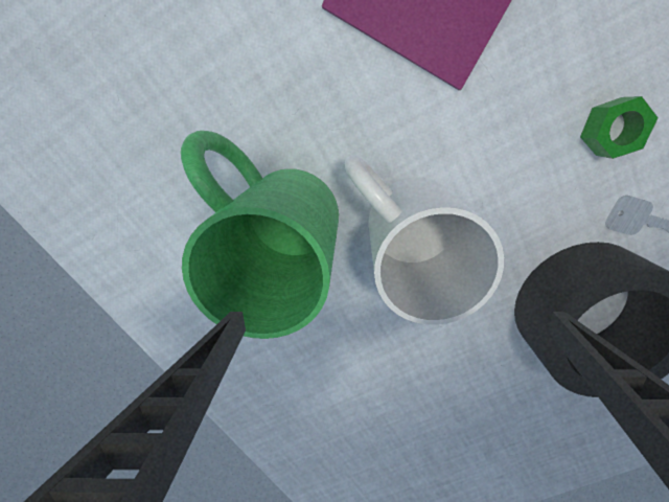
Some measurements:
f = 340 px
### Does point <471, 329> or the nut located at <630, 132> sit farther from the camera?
point <471, 329>

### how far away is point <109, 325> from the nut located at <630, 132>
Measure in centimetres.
approximately 156 cm

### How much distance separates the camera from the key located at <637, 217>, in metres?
approximately 0.23 m

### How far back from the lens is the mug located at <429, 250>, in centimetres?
approximately 25 cm

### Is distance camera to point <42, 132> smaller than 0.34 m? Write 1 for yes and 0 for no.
1

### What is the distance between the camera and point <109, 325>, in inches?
approximately 52 in

